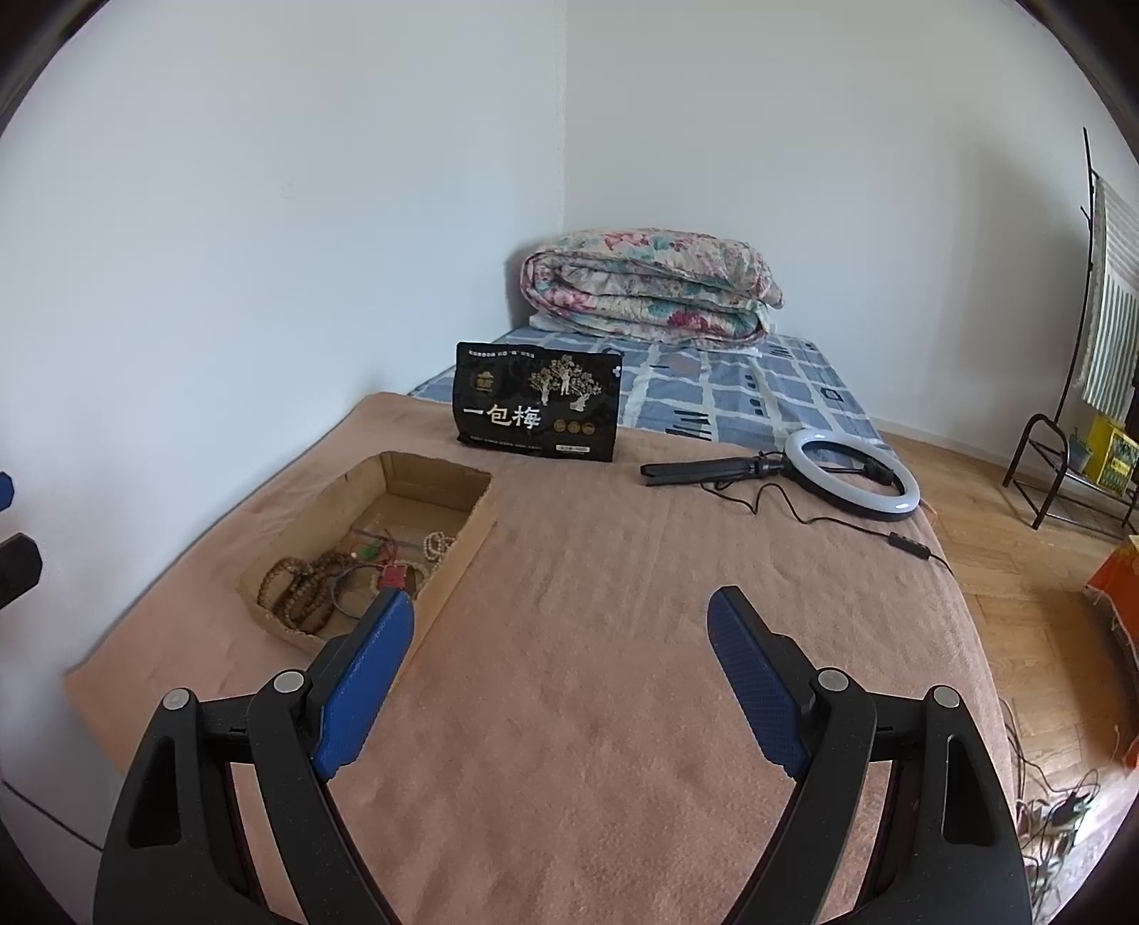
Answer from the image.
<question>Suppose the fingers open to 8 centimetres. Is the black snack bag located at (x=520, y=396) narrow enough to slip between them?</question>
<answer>no</answer>
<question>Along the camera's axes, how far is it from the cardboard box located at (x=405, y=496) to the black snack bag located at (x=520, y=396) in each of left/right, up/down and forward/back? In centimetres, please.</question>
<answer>right: 13.7 centimetres; up: 13.4 centimetres; forward: 7.5 centimetres</answer>
